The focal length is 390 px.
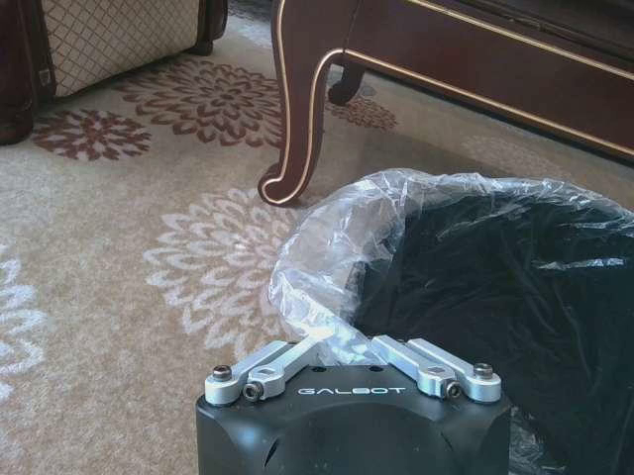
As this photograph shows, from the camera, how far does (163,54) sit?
3.598ft

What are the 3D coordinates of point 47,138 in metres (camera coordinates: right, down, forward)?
(-0.522, -0.203, 0.745)

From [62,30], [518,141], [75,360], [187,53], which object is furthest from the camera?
[518,141]

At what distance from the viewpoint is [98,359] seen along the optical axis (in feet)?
1.478

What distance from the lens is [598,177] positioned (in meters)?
1.489

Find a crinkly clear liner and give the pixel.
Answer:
(333,248)

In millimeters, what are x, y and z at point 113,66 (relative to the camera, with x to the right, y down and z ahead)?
(-477, -412, 901)

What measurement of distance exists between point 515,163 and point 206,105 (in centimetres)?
104.5

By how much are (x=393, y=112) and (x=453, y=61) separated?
2.926ft

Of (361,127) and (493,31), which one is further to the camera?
(361,127)

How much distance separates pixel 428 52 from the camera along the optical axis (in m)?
0.565

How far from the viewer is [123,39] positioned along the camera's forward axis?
896mm

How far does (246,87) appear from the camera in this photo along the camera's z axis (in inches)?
47.93

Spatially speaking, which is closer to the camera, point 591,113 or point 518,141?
point 591,113

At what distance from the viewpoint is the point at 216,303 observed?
55.8cm

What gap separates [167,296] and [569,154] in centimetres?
171.8

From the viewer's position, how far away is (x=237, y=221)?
0.712 m

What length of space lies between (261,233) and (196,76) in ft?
2.390
